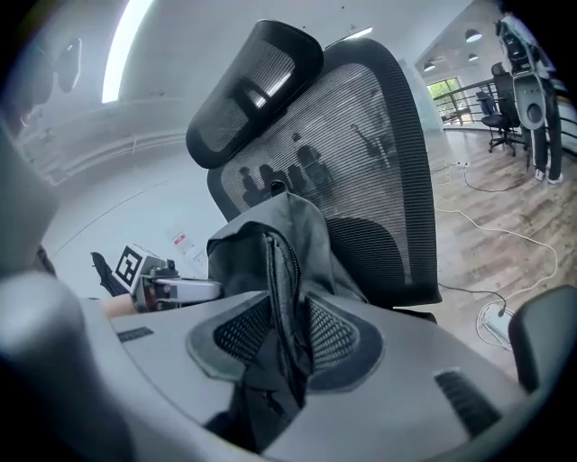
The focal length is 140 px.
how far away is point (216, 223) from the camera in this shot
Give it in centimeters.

about 249.8 centimeters

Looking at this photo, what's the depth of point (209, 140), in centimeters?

about 27.8 centimeters

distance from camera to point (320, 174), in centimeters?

about 22.9 centimeters

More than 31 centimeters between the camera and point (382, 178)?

no

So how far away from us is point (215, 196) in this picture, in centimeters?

about 40.7 centimeters

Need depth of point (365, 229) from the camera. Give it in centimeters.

about 22.1 centimeters

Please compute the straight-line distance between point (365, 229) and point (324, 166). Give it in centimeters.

about 13.2 centimeters

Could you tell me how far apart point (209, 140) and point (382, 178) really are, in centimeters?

about 38.3 centimeters

